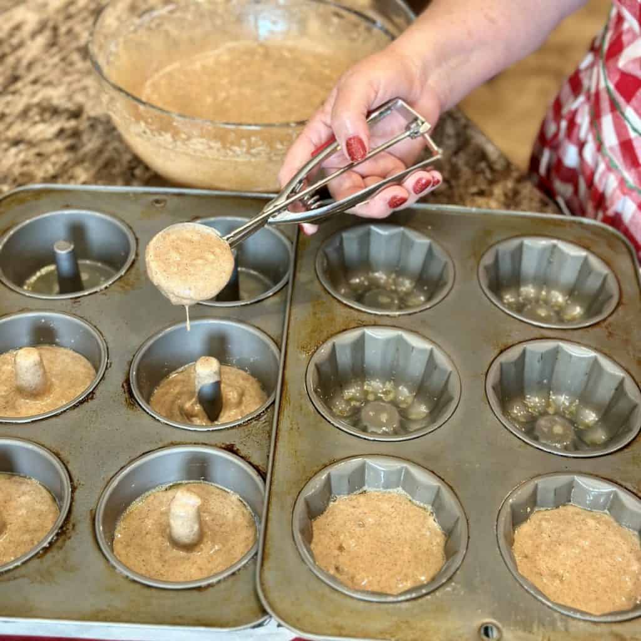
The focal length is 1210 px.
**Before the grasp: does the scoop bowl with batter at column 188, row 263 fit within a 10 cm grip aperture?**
yes

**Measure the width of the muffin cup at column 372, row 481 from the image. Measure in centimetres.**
approx. 9.9 cm

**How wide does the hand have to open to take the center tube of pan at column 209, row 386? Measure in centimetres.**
approx. 1.5 cm

